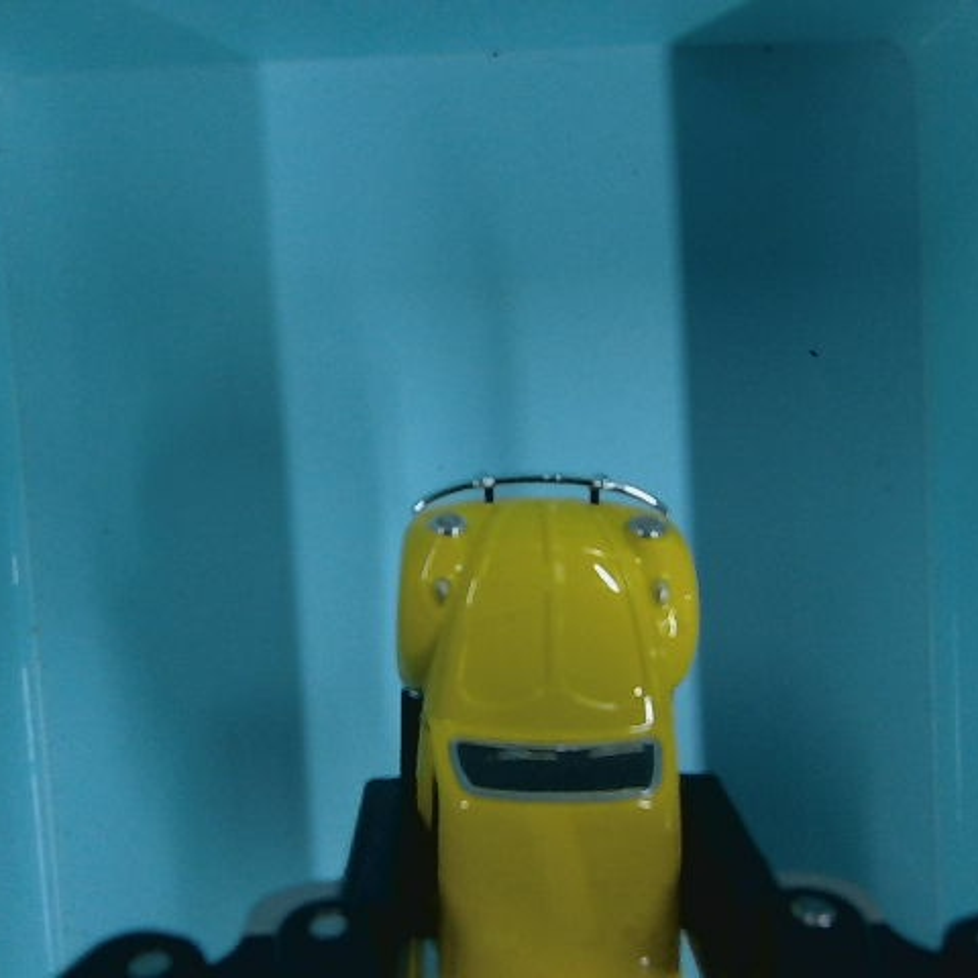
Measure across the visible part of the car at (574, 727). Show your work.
Real size ≈ 3.7 cm
Opposite edges: (418, 727), (675, 727)
Apparent size = 675 - 418 = 257 px
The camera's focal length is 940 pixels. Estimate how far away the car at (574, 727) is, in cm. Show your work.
Depth = focal length * real size / apparent size = 940 * 3.7 / 257 = 13.5 cm
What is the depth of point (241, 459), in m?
0.218
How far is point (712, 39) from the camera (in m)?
0.217
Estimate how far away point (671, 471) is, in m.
0.223
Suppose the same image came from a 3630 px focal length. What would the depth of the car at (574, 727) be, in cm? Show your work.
Depth = focal length * real size / apparent size = 3630 * 3.7 / 257 = 52.3 cm
